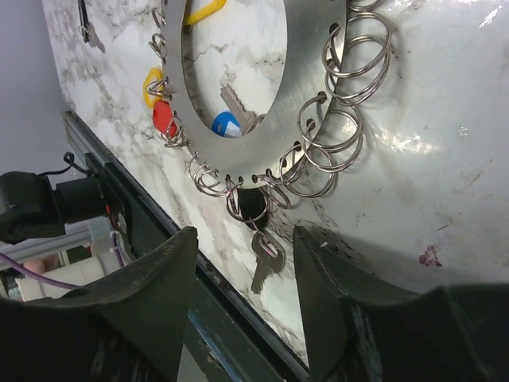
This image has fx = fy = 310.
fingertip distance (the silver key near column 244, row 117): 6.2 centimetres
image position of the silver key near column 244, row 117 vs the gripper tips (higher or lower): higher
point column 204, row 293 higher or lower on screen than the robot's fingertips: lower
